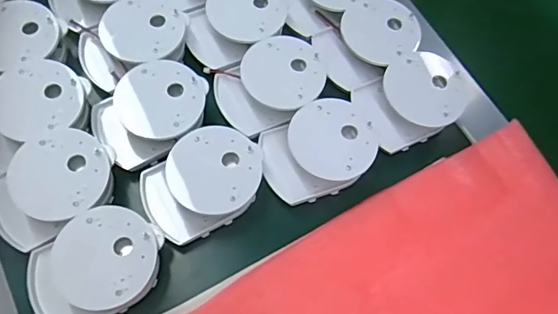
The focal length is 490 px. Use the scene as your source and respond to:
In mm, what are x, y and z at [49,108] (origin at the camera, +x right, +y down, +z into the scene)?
(-157, -33, 337)

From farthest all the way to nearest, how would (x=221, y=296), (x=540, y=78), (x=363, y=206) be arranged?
(x=540, y=78) > (x=363, y=206) > (x=221, y=296)

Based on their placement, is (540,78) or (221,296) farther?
(540,78)

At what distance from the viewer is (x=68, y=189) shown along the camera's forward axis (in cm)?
31.5

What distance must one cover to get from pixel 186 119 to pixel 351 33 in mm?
146

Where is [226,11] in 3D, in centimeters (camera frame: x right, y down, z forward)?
(-4.1, -11.5, 38.8)

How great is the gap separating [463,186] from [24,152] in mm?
304

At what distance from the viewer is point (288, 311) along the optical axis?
12.51 inches

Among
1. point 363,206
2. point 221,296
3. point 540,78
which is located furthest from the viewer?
point 540,78

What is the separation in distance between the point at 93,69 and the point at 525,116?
23.13 inches

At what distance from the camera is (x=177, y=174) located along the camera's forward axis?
0.331 meters

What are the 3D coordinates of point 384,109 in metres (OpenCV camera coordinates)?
(0.082, -0.037, 0.382)

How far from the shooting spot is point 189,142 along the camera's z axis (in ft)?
1.100

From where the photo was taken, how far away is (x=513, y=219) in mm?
343

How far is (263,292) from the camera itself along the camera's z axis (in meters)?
0.321

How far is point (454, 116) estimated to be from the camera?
0.359 metres

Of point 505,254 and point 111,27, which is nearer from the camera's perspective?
point 505,254

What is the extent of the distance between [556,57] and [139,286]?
0.632 metres

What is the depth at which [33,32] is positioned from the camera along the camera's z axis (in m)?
0.368

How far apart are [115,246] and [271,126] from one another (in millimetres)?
142

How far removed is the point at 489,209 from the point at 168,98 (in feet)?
0.793

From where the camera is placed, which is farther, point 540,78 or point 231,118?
point 540,78

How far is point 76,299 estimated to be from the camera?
29.2 cm
